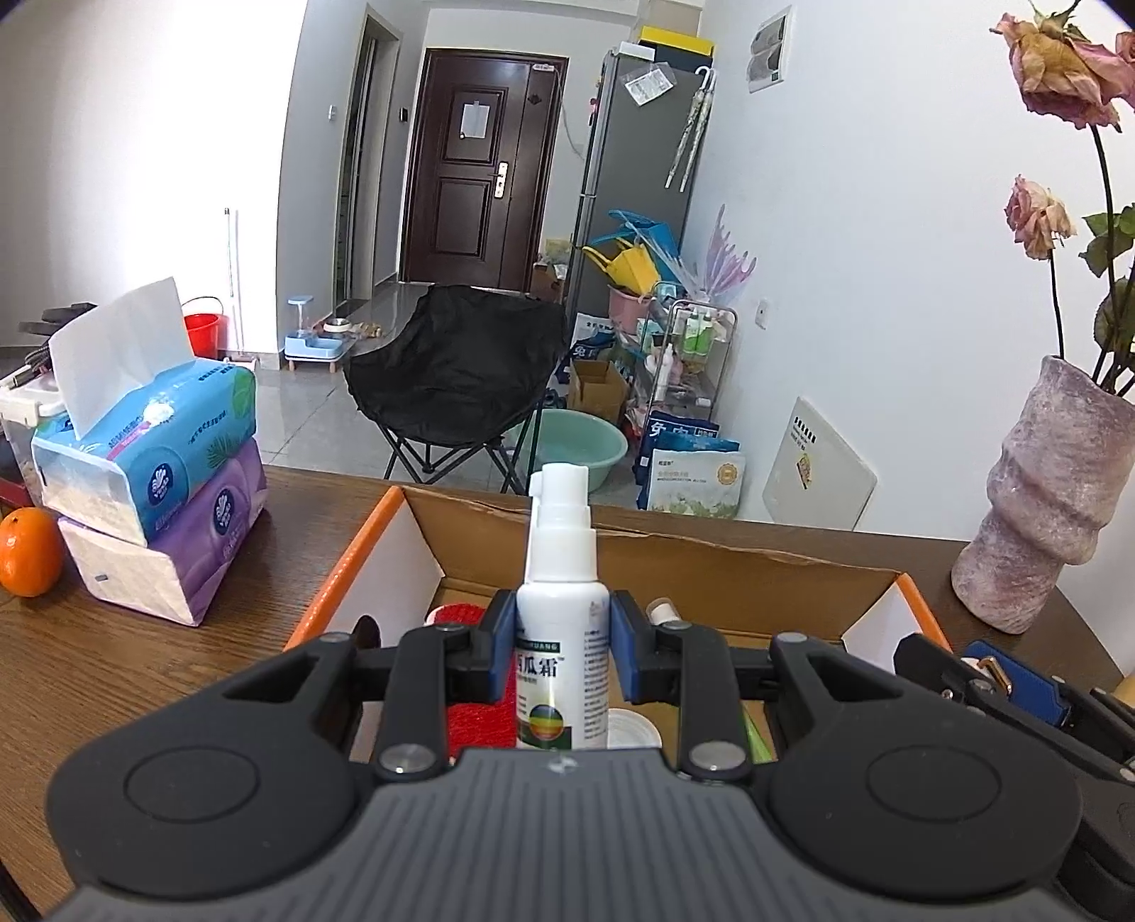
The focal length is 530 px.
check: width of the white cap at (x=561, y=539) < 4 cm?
Yes.
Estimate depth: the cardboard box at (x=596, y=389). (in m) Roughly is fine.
2.06 m.
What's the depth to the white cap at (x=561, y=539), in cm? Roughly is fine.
14 cm.
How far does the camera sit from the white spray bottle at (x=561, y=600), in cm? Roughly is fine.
13 cm.
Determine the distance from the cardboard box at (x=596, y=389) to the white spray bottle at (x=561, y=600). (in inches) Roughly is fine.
78 in.
